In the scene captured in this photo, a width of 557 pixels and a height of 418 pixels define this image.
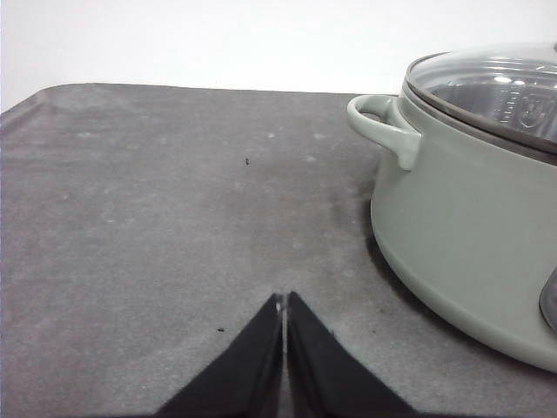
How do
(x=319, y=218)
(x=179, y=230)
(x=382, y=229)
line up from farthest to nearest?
(x=319, y=218) > (x=179, y=230) > (x=382, y=229)

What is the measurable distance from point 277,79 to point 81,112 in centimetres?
32.5

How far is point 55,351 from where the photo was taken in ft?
0.785

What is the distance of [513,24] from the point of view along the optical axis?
0.683m

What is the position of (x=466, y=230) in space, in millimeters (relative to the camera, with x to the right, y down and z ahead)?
(97, 12, 217)

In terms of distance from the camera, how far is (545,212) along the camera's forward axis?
0.185m

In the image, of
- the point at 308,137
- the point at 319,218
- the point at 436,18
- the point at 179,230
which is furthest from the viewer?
the point at 436,18

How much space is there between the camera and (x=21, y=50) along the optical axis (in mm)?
667

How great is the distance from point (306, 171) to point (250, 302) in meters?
0.214

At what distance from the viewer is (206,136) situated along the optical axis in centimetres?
53.0

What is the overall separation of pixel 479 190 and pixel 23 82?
775 millimetres

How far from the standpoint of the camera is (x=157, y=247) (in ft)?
1.070

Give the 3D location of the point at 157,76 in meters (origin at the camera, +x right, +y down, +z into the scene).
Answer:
(-0.234, -0.233, 0.699)

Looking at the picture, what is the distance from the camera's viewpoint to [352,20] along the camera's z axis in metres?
0.667

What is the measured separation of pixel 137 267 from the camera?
305 millimetres

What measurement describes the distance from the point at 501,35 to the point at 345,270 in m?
0.610

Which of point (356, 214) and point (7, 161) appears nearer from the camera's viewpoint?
point (356, 214)

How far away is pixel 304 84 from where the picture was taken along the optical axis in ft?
2.363

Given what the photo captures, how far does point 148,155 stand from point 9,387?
0.987 feet

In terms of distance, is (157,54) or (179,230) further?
(157,54)

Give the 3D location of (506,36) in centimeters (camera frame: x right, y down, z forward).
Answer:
(37.8, -30.1, 69.3)

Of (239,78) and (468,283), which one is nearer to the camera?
(468,283)

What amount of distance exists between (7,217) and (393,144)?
1.103ft
